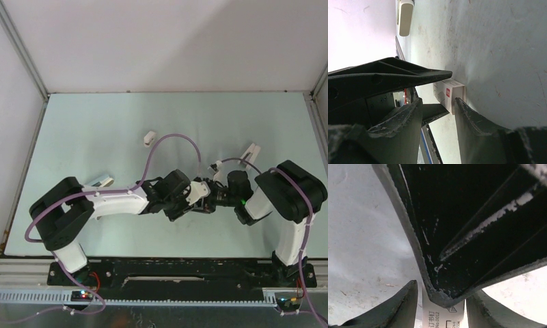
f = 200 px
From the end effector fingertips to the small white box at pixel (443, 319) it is 26mm.
